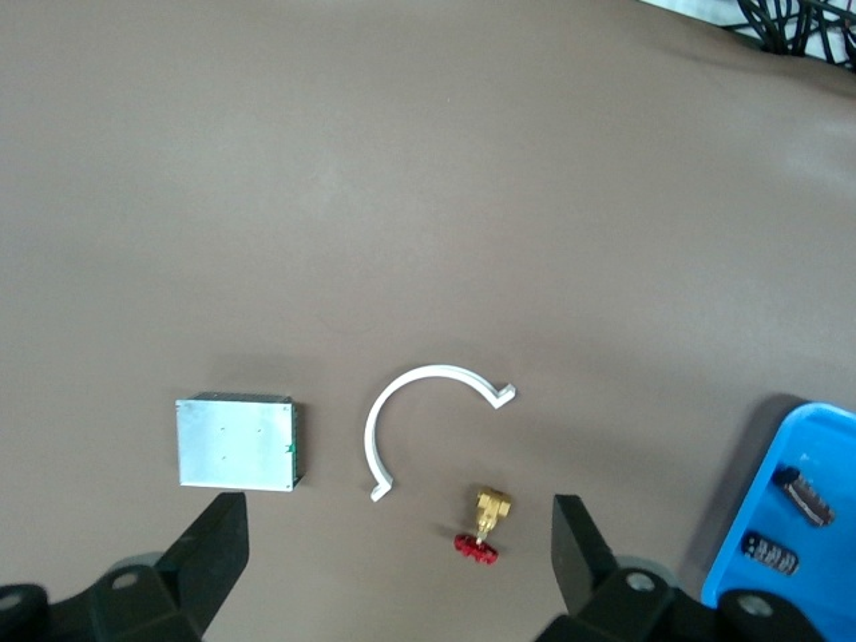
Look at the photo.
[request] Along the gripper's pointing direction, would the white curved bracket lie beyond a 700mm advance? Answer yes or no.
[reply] No.
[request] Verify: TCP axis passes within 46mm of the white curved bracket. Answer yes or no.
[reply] No.
